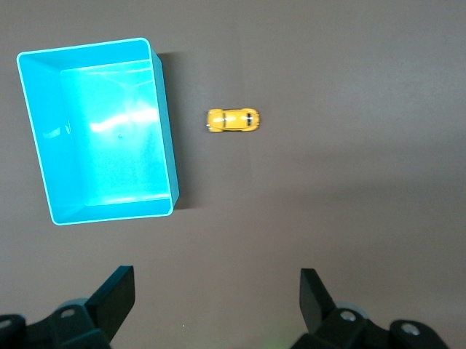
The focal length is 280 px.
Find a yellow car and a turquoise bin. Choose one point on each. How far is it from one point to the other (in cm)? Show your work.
Yellow car: pixel (222, 120), depth ≈ 57.2 cm
Turquoise bin: pixel (96, 98), depth ≈ 59.8 cm
Difference across the image ≈ 27.5 cm
Depth difference = 59.8 − 57.2 = 2.6 cm
Distance = √(difference across the image² + depth difference²) = √(27.5² + 2.6²) = 27.6 cm
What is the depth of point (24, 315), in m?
0.692
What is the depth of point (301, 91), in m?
0.588
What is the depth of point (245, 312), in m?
0.678
